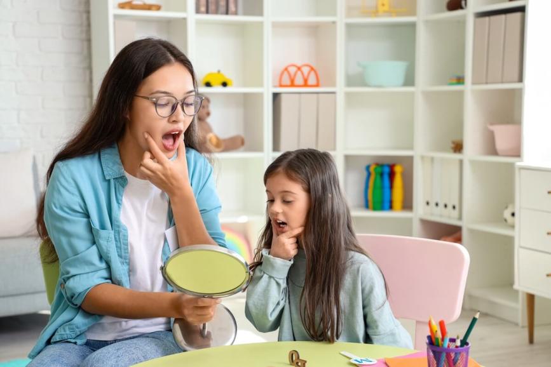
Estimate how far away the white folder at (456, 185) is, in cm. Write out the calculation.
Edges: (455, 160), (454, 218)
Physical size ≈ 30.7 cm
Apparent size = √((455 - 454)² + (218 - 160)²) = 58 px
Focal length ≈ 720 px
Depth = focal length × physical size / apparent size = 720 × 30.7 / 58 = 381.1 cm
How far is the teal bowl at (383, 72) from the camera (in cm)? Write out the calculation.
Edges: (358, 65), (408, 65)
Physical size ≈ 27.4 cm
Apparent size = 408 - 358 = 50 px
Depth = focal length × physical size / apparent size = 720 × 27.4 / 50 = 394.6 cm
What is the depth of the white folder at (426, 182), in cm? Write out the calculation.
Edges: (426, 156), (426, 214)
Physical size ≈ 31.9 cm
Apparent size = 214 - 156 = 58 px
Depth = focal length × physical size / apparent size = 720 × 31.9 / 58 = 396.0 cm
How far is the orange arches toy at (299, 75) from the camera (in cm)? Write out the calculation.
Edges: (278, 76), (319, 76)
Physical size ≈ 23.8 cm
Apparent size = 319 - 278 = 41 px
Depth = focal length × physical size / apparent size = 720 × 23.8 / 41 = 418.0 cm
